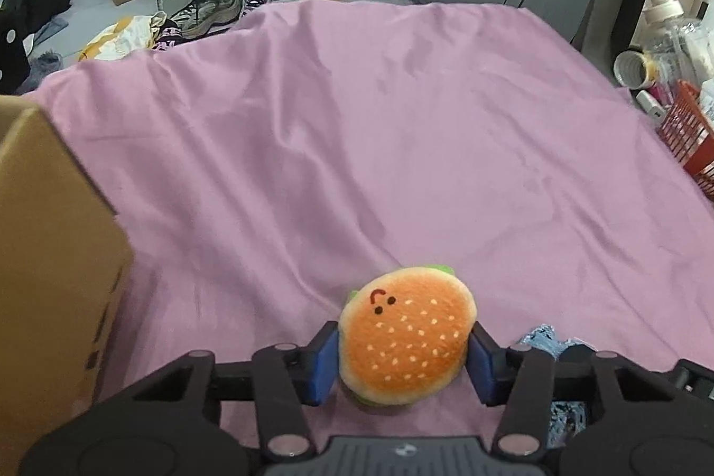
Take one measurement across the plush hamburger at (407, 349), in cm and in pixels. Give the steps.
Physical size ≈ 5.2 cm
Opposite edges: (407, 267), (408, 405)
Size in pixels = √((408 − 407)² + (405 − 267)²) = 138 px
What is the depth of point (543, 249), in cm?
23.4
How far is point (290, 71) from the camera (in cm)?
24.2
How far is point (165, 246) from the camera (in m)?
0.173
